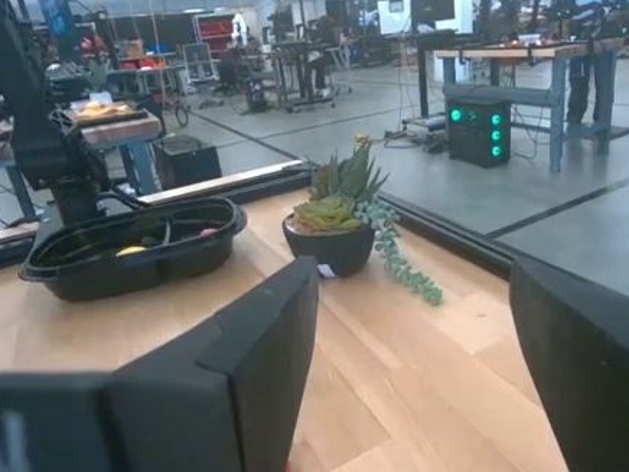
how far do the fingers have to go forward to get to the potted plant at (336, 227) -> Around 34.8 cm.
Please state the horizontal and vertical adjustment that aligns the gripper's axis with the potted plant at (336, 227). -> 4.6 cm left / 12.9 cm down.
